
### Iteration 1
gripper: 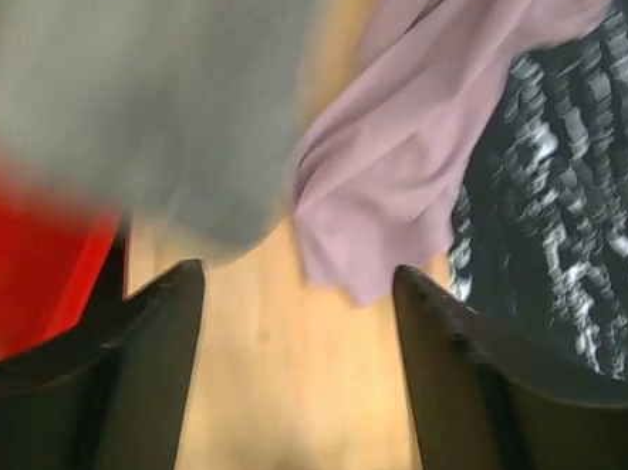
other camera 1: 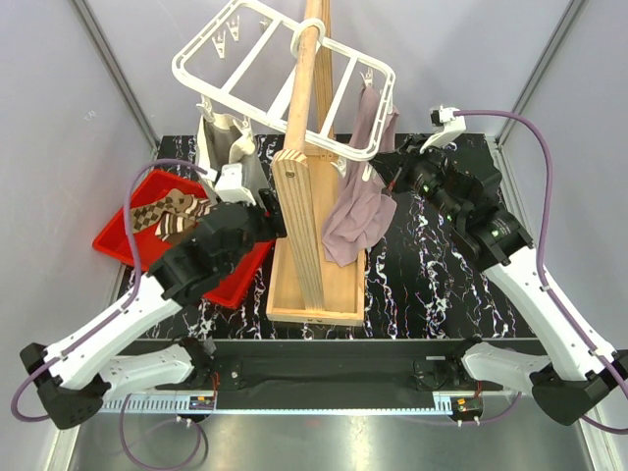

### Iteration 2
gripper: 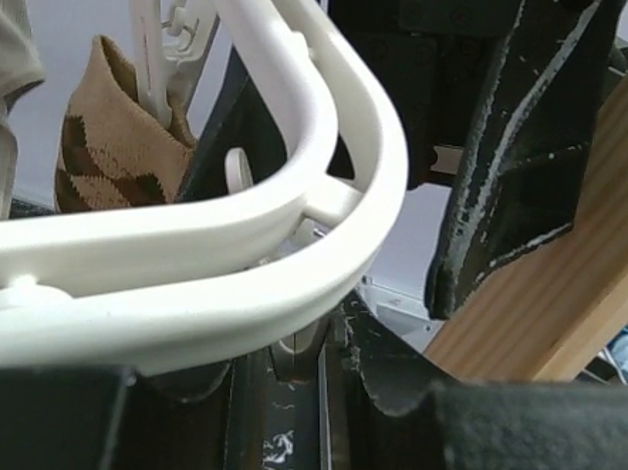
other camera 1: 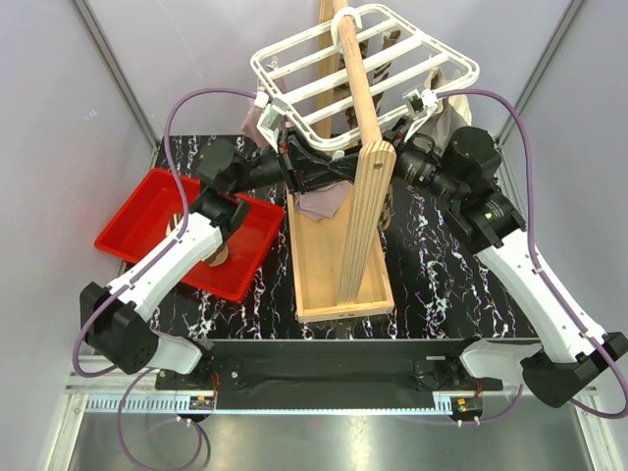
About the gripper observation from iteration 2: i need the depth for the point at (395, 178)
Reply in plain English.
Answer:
Measured from the camera, the point at (395, 178) is 89 millimetres away.
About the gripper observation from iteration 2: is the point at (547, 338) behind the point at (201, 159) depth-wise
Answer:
Yes
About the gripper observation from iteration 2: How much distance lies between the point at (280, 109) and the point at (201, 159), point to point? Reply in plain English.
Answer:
A straight line from the point at (280, 109) to the point at (201, 159) would be 42 millimetres long.
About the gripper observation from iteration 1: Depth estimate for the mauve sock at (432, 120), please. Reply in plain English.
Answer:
The depth of the mauve sock at (432, 120) is 420 millimetres.
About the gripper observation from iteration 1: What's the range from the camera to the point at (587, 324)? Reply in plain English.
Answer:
The estimated depth of the point at (587, 324) from the camera is 537 millimetres.
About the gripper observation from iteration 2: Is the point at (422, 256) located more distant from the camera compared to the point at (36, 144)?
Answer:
Yes
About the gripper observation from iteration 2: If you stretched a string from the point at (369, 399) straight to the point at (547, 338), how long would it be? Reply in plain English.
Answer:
As the crow flies, the point at (369, 399) to the point at (547, 338) is 128 millimetres.
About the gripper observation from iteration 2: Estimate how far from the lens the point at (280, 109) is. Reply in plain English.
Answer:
Along the camera's viewing axis, the point at (280, 109) is 98 millimetres out.
